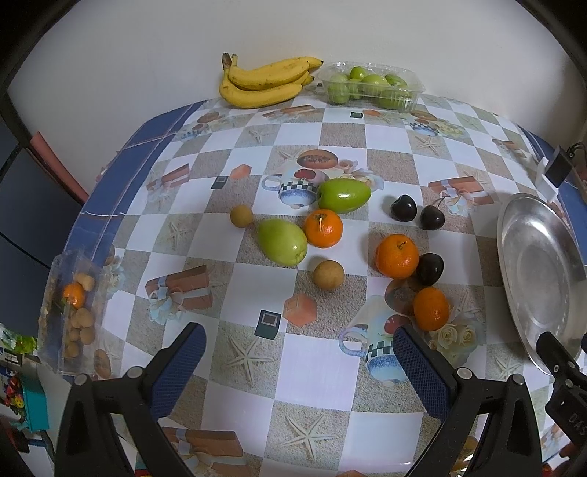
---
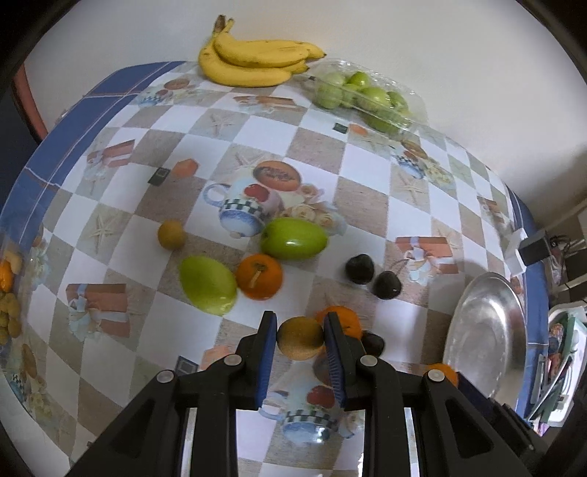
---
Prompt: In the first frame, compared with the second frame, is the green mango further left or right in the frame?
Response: right

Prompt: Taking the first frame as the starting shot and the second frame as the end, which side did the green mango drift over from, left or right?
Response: right

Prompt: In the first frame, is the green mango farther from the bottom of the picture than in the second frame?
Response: yes

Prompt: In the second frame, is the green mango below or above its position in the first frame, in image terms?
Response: below

